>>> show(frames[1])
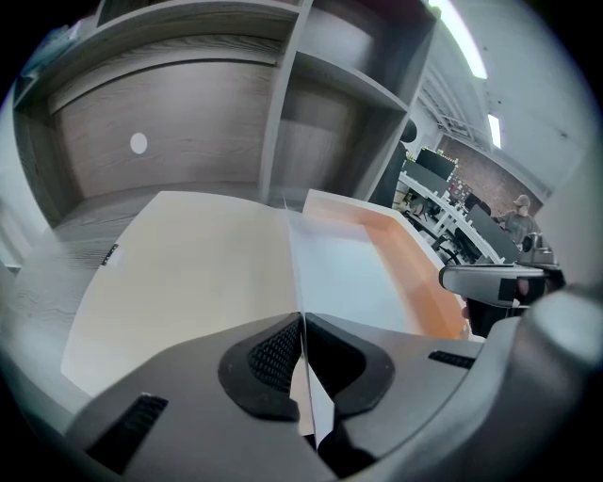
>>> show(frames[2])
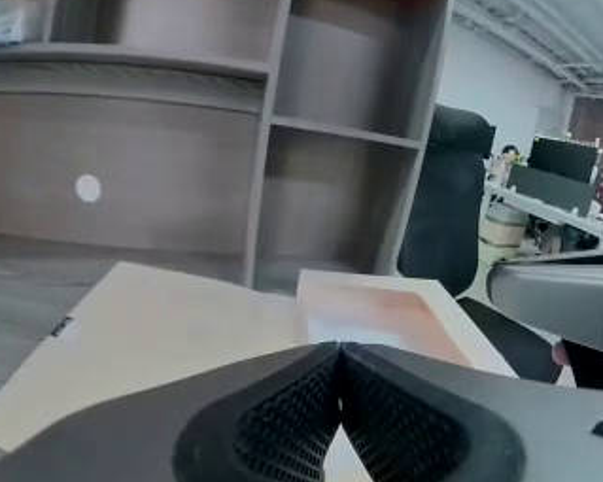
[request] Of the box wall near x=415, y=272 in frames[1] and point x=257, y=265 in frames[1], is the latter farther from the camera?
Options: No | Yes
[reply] No
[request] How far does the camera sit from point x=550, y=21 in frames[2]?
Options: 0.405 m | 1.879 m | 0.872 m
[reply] 1.879 m
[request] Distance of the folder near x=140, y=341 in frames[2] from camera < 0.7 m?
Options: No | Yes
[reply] Yes
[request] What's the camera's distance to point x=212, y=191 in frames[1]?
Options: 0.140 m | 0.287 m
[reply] 0.287 m
